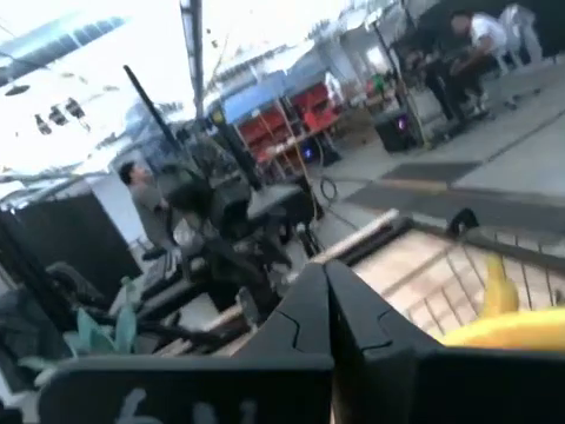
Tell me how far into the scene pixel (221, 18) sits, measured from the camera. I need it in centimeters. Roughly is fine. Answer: 477
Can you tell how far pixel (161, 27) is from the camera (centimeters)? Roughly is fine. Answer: 421
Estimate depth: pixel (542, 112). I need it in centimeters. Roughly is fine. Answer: 410
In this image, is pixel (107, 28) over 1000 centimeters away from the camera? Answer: nope
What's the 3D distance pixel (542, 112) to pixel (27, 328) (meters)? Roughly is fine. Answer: 4.90
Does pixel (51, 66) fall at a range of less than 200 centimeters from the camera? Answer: nope
